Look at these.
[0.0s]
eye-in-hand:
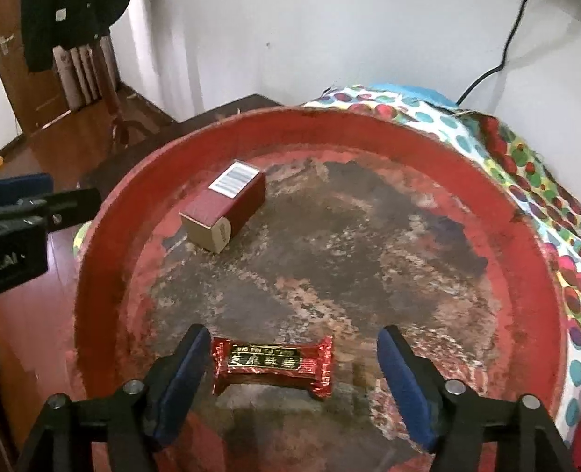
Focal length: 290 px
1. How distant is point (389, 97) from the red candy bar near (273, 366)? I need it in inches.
12.8
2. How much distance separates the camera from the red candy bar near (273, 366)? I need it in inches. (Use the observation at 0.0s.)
5.0
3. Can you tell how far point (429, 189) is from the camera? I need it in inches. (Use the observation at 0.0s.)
9.5
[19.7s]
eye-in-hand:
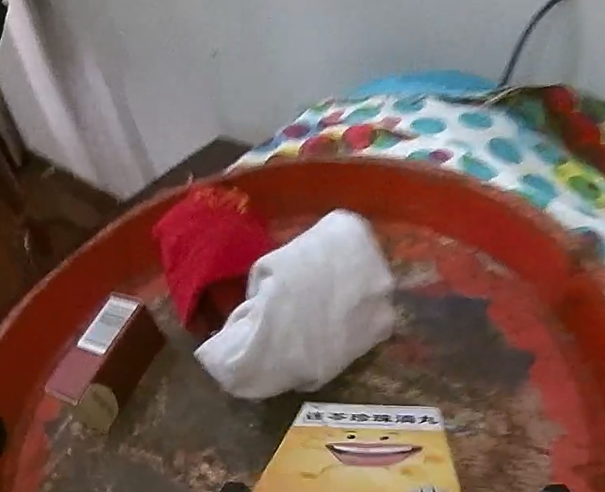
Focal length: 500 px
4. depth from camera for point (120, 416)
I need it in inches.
8.9
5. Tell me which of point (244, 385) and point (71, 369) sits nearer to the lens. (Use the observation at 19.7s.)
point (244, 385)
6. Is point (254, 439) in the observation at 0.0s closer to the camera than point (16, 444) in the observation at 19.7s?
yes
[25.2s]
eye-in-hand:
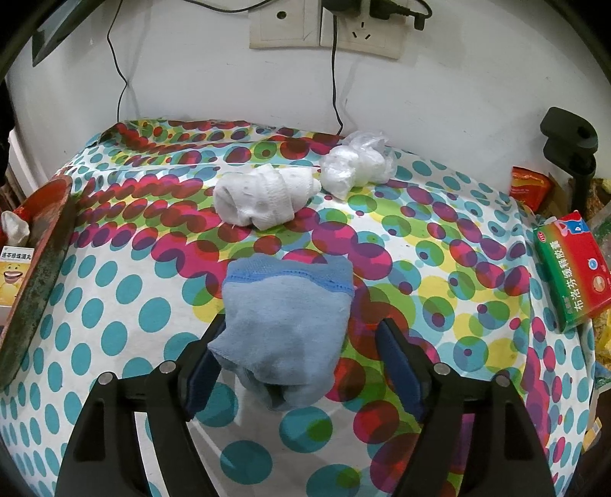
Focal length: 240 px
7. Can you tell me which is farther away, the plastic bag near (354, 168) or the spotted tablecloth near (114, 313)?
plastic bag
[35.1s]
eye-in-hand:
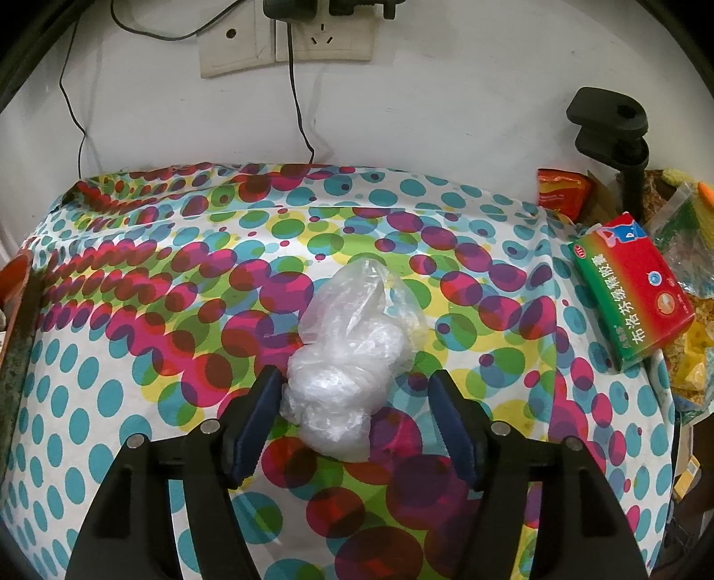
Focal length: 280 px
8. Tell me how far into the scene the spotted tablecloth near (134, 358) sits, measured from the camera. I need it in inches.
4.8
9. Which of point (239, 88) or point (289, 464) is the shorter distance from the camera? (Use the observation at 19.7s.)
point (289, 464)
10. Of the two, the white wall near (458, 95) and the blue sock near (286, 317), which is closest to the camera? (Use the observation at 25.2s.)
blue sock
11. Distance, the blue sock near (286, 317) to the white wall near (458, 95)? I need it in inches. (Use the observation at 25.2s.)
11.1
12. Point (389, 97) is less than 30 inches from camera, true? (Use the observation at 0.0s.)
yes
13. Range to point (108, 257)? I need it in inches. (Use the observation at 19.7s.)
11.4
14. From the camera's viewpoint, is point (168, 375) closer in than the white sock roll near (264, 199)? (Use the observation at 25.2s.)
yes
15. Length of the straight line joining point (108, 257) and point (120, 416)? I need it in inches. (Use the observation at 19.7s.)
4.1
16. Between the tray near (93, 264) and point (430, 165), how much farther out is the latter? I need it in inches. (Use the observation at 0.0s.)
3.9
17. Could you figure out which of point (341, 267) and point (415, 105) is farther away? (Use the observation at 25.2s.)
point (415, 105)
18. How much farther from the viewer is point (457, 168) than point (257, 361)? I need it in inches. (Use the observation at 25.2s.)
6.4
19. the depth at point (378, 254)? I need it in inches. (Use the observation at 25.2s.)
6.1
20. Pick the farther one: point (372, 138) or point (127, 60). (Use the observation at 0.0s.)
point (127, 60)
